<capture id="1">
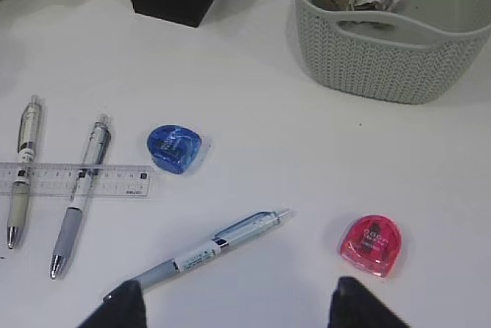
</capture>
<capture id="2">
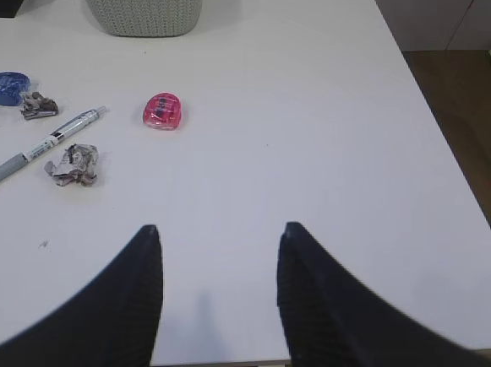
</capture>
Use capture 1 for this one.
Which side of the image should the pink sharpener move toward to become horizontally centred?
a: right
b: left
b
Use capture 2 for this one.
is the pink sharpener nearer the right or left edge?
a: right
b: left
b
